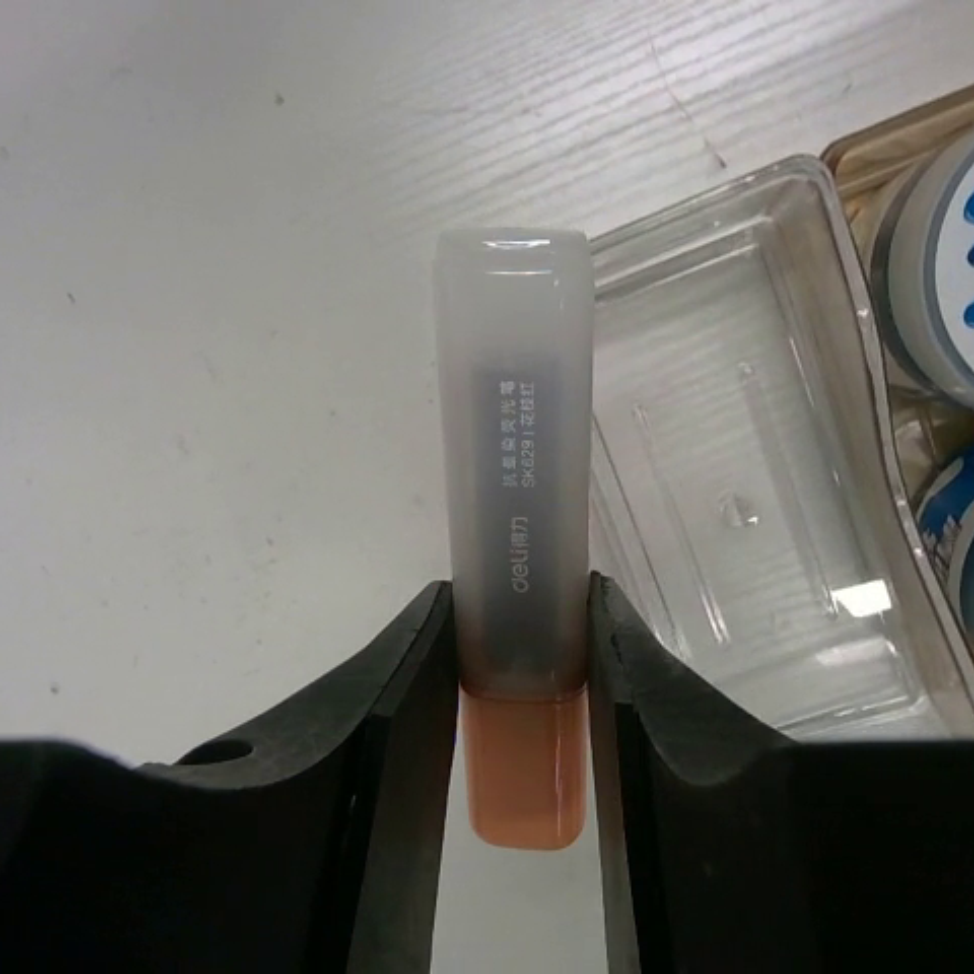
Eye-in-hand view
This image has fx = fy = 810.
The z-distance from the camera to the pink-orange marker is 12 centimeters.
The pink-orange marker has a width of 2 centimeters.
